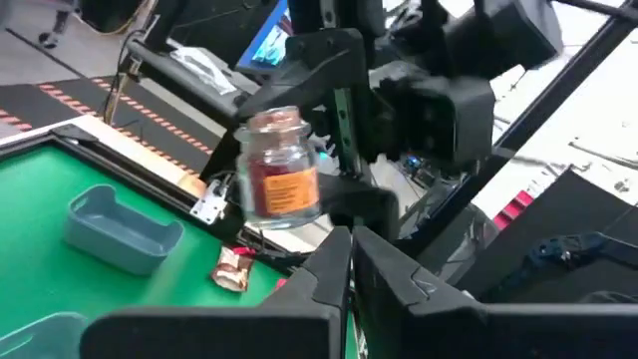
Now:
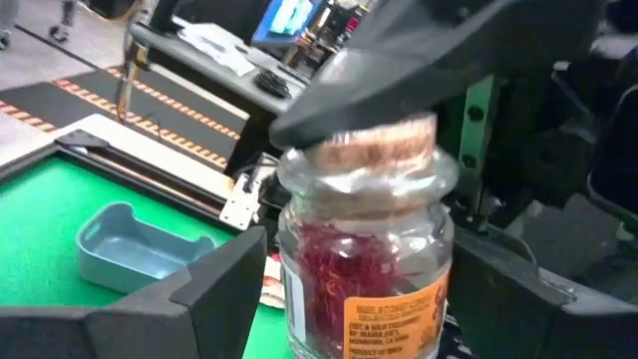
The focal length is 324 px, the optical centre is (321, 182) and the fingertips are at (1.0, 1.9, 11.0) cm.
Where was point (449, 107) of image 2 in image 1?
[333, 113]
